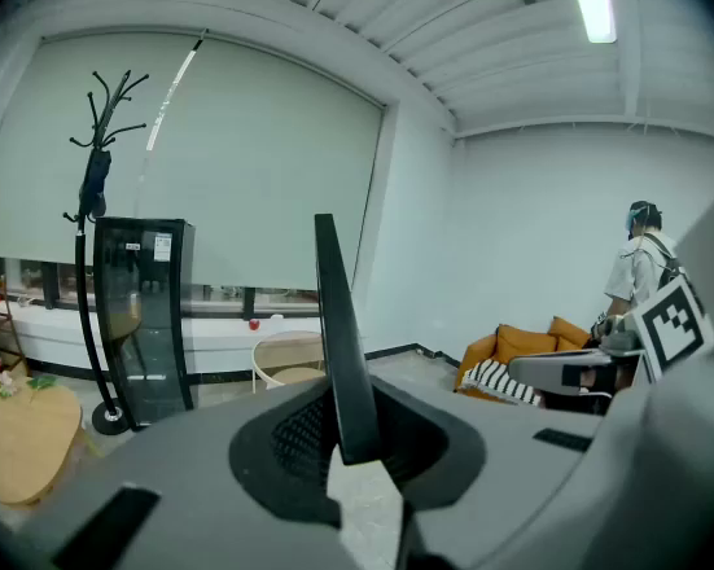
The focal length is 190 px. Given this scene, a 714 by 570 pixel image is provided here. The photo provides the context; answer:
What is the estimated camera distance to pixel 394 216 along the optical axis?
166.1 cm

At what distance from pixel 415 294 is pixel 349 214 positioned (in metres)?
1.090

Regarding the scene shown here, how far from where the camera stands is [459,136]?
1851mm

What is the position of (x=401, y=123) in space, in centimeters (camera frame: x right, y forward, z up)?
(40.9, 147.2, 147.7)

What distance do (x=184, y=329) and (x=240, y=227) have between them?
2.457 ft

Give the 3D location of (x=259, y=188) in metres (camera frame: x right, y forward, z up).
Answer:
(-0.664, 1.179, 0.663)

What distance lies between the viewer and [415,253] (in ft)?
6.289

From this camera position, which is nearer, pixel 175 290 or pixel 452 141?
pixel 175 290

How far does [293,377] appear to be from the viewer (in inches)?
47.13

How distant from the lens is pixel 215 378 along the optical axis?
110.8 centimetres

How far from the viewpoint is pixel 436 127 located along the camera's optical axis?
1736 millimetres

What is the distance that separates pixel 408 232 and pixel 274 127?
4.694ft

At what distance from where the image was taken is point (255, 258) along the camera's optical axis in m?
1.278

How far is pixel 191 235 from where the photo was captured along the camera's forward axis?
776 mm

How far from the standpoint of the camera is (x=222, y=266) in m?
1.159

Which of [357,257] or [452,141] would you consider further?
[452,141]

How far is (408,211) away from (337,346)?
1.871 m

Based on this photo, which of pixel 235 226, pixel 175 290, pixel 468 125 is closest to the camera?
pixel 175 290

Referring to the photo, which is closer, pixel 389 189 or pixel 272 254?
pixel 272 254

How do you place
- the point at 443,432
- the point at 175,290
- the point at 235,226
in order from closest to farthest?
1. the point at 443,432
2. the point at 175,290
3. the point at 235,226

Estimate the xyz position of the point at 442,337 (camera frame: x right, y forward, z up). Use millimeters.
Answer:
(991, 2137, -610)

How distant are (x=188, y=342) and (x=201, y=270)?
50.3 centimetres

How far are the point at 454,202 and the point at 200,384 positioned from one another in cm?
292.0
